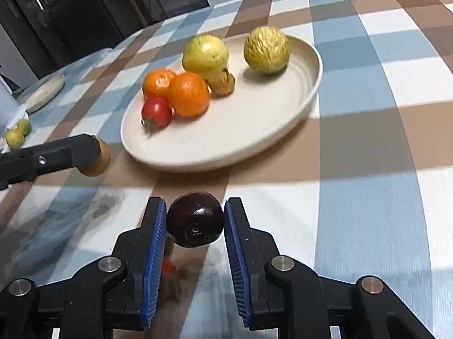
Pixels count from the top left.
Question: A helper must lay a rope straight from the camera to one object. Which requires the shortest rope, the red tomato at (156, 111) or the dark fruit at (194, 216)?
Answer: the dark fruit

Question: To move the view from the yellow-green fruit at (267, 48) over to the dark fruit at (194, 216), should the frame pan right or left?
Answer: left

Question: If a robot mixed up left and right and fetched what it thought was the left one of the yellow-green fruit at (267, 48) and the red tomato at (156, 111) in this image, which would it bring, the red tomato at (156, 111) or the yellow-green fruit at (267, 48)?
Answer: the yellow-green fruit

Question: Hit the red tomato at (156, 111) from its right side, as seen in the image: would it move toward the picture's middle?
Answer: no

